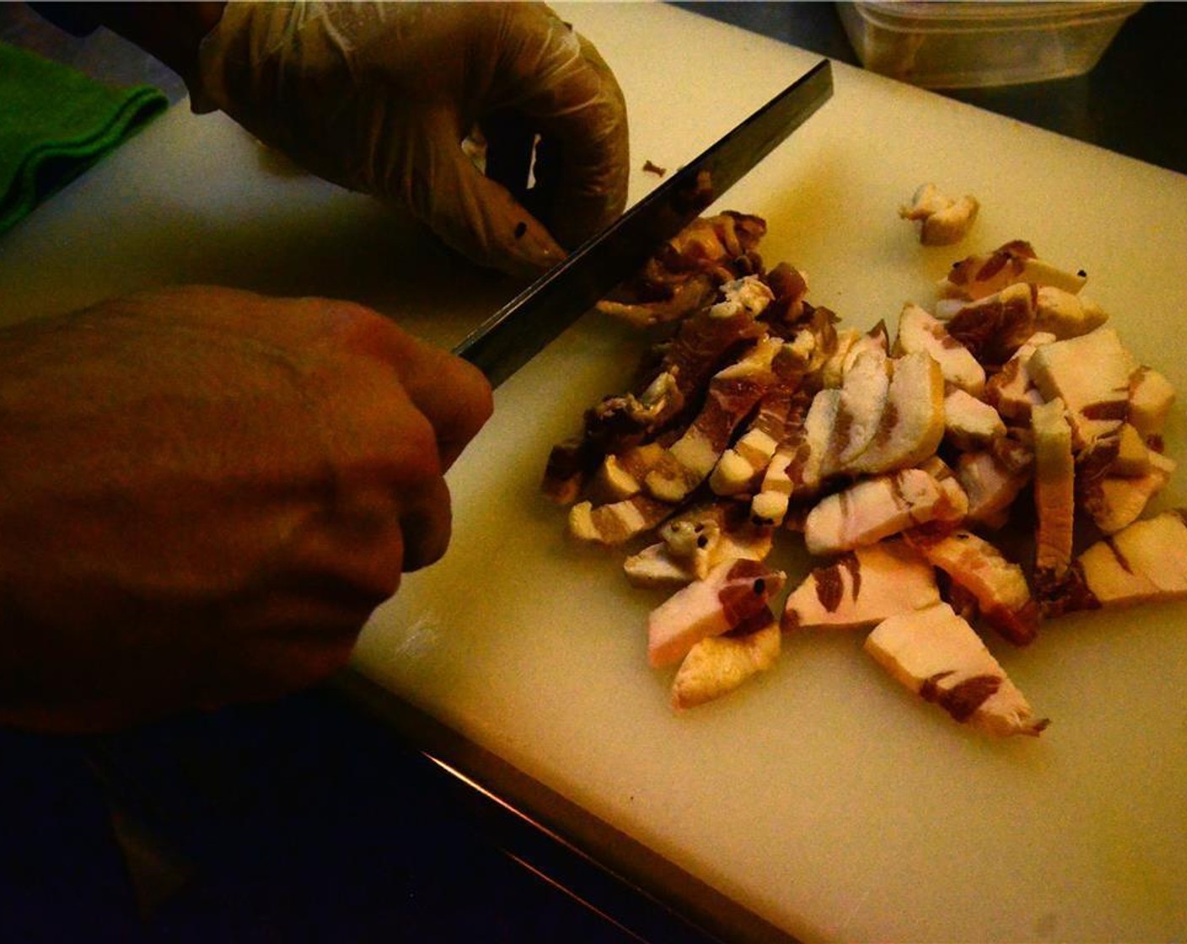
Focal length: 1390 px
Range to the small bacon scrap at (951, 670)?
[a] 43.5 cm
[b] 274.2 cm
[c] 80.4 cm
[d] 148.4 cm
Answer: a
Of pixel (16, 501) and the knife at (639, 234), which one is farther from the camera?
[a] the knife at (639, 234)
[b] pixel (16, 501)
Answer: a
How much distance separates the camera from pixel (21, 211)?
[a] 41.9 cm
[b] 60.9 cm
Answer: b
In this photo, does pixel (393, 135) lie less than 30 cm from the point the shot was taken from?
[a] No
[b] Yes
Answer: a
